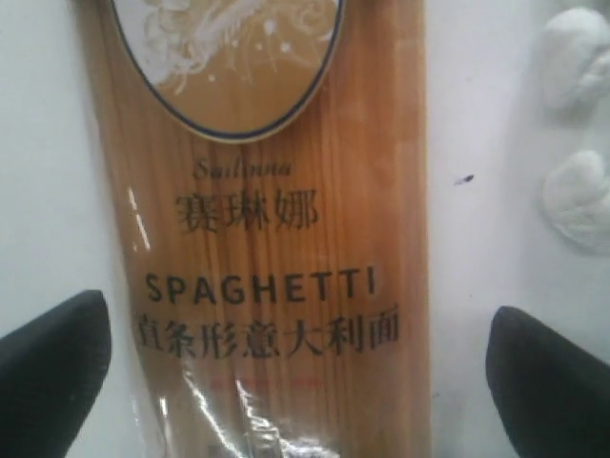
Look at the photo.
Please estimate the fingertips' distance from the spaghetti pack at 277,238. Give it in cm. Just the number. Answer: 2.7
